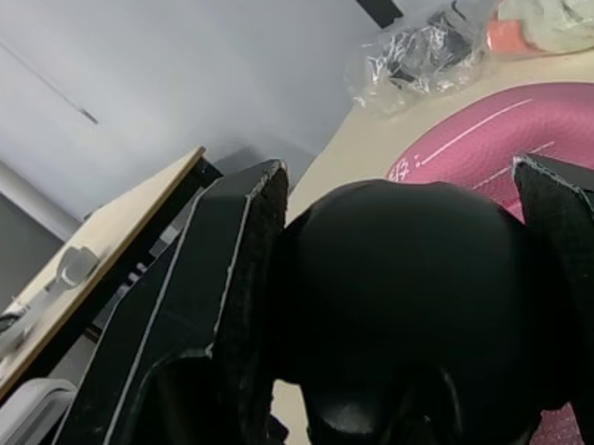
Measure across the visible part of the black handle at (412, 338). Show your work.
Real size ≈ 3.7 cm
Edges: (276, 338), (571, 338)
Size in the image = 571 - 276 = 295 px
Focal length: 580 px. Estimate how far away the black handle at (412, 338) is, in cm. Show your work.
Depth = focal length * real size / size in the image = 580 * 3.7 / 295 = 7.3 cm
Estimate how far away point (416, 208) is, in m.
0.079
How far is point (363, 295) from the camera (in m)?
0.070
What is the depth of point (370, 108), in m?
0.788
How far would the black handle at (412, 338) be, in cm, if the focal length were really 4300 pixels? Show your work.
Depth = focal length * real size / size in the image = 4300 * 3.7 / 295 = 53.9 cm
